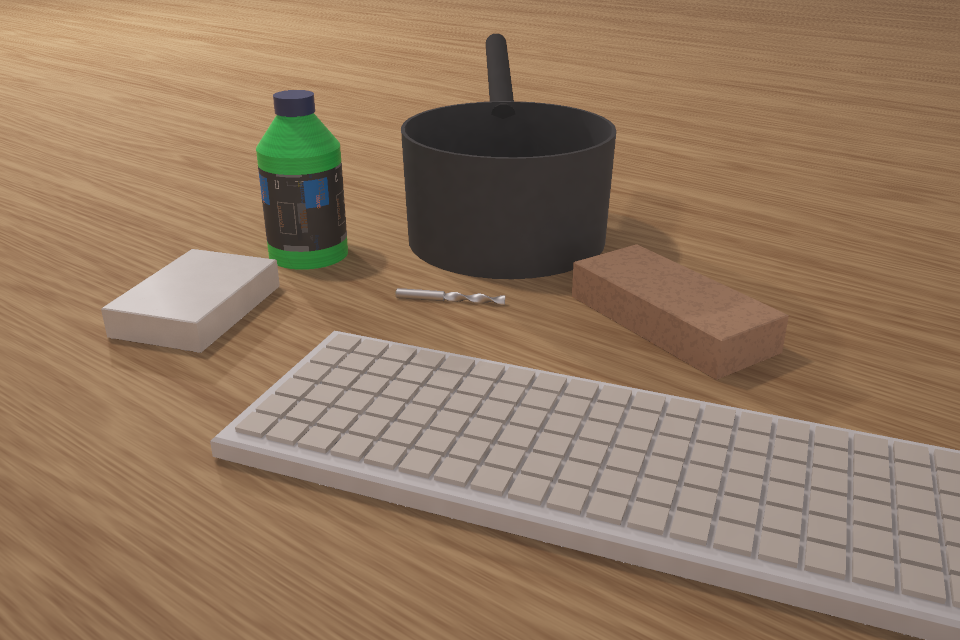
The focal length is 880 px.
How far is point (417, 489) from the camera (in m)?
0.422
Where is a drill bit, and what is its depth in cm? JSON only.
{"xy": [446, 296], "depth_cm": 62.9}
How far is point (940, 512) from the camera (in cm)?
40.5
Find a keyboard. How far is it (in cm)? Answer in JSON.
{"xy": [626, 476], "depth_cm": 42.4}
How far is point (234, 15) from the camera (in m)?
1.831
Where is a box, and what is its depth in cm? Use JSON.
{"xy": [680, 310], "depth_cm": 55.7}
